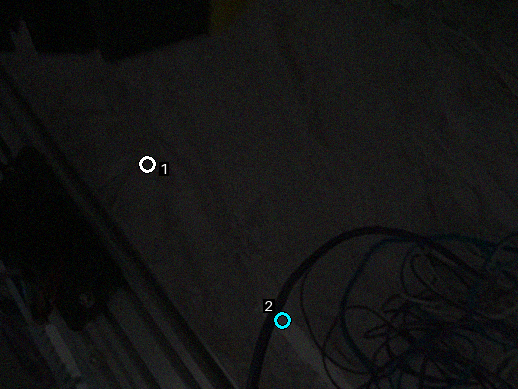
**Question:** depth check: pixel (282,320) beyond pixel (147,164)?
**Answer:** No

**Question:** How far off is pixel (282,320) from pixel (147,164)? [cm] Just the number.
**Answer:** 18.4

